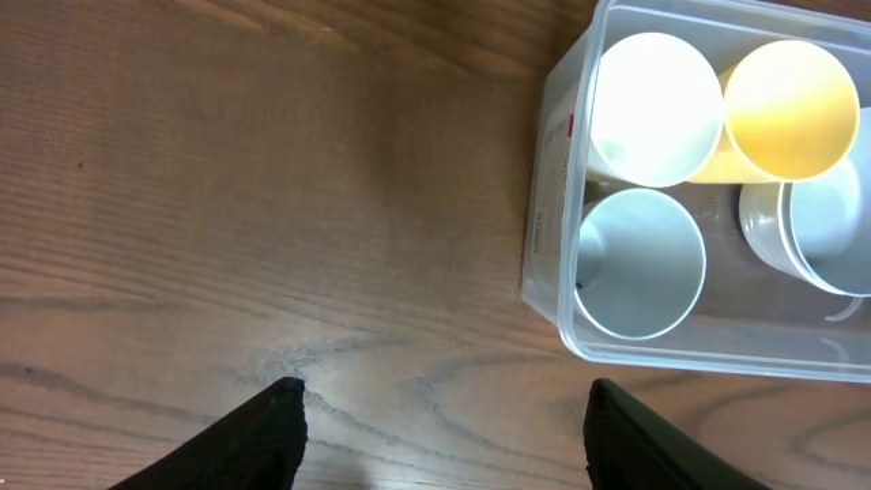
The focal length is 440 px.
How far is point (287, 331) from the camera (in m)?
0.286
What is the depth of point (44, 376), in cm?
26.6
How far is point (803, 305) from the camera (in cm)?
33.9
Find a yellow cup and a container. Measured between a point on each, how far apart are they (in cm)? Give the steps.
Yellow cup: at (791, 97), depth ≈ 24.9 cm
Container: at (766, 327), depth ≈ 33.5 cm
Gap across the image ≈ 15.6 cm
Depth gap = 33.5 - 24.9 = 8.6 cm
Total distance = √(gap across the image² + depth gap²) = √(15.6² + 8.6²) = 17.8 cm
